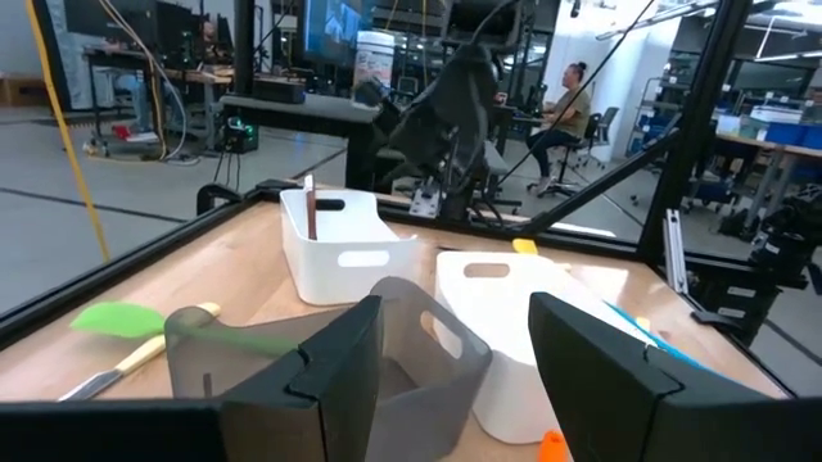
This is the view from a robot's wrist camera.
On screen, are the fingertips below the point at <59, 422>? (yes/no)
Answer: no
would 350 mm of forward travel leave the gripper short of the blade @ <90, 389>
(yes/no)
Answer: no
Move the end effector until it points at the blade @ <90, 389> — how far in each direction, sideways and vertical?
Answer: 255 mm left; 161 mm down
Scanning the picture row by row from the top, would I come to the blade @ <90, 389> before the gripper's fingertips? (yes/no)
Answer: no
